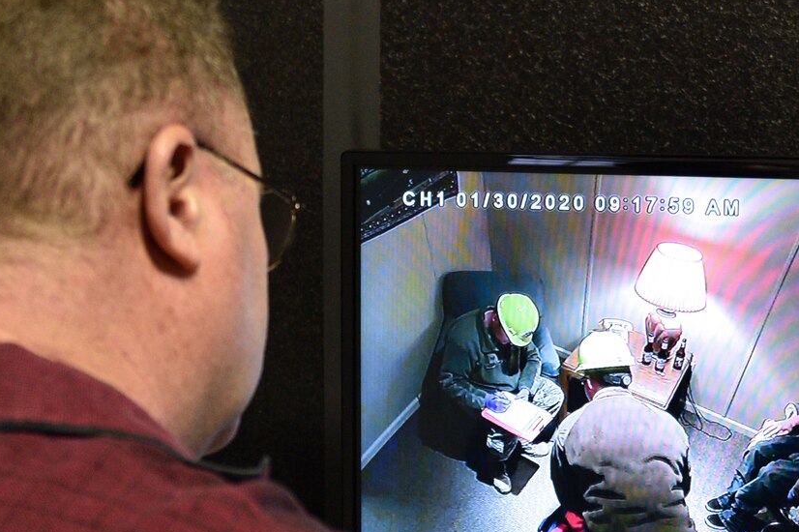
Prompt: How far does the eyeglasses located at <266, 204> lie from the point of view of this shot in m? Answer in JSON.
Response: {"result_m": 1.35}

